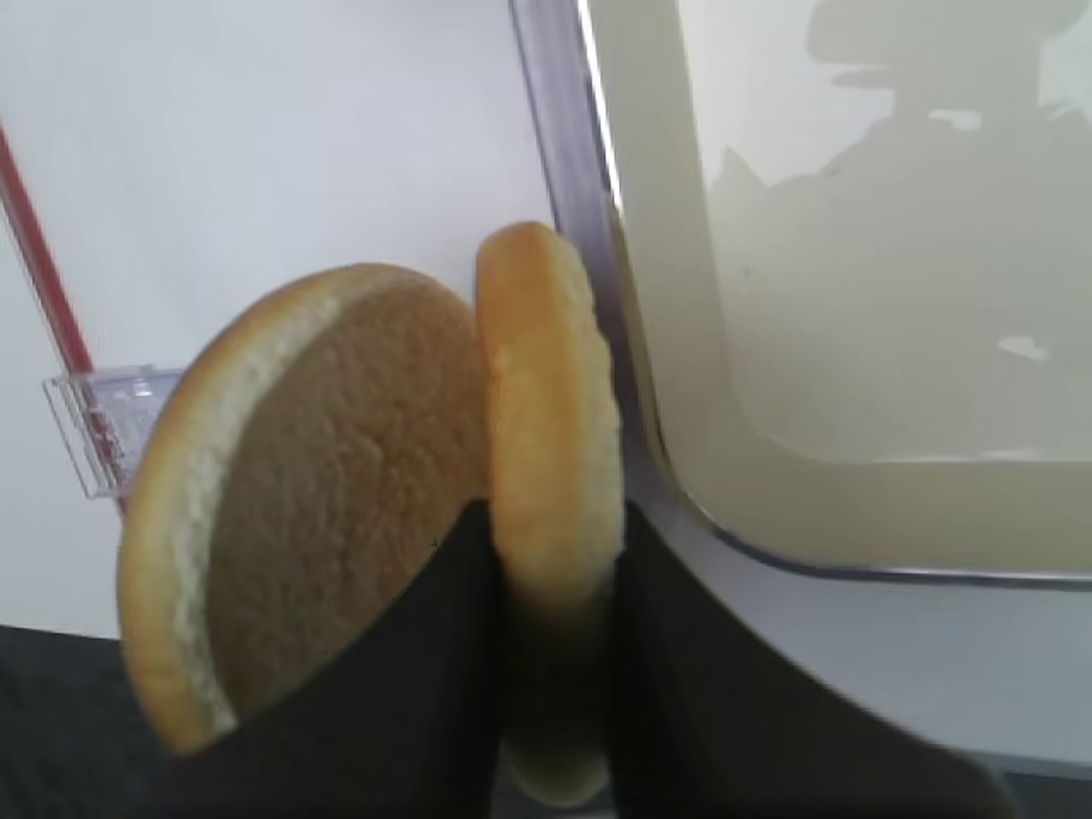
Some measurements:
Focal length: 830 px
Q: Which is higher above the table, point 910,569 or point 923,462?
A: point 910,569
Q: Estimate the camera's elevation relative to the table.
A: approx. 161 mm
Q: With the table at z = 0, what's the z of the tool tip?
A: approx. 67 mm
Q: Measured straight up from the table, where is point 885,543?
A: approx. 20 mm
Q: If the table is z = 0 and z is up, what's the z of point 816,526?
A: approx. 17 mm
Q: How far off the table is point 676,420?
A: approx. 18 mm
